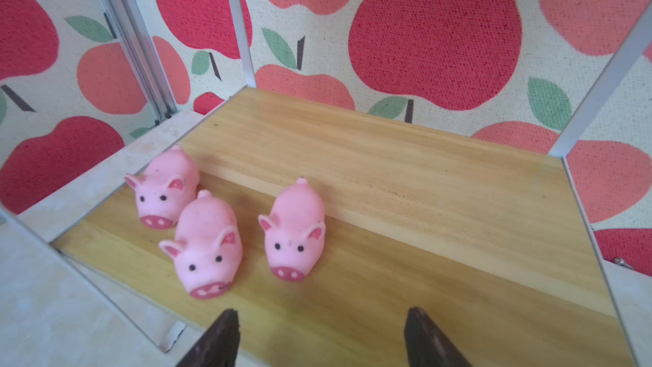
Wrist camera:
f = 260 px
Can you estimate how long the small pig near (293, 225) is?
A: 68 millimetres
B: 44 millimetres
-> B
Could you tell me how far apart the small pig near (293, 225) and the pink pig near (204, 250) really are?
A: 42 millimetres
B: 24 millimetres
-> A
From where this photo was taken, how far away is the pink pig near (204, 250)?
A: 421 millimetres
B: 120 millimetres
C: 225 millimetres
D: 64 millimetres
-> B
open gripper how much for the pink pig near (204, 250)?
A: 36 millimetres
B: 72 millimetres
-> A
Check whether the width of the small pig near (293, 225) is under 10 millimetres.
A: Yes
B: No
-> B
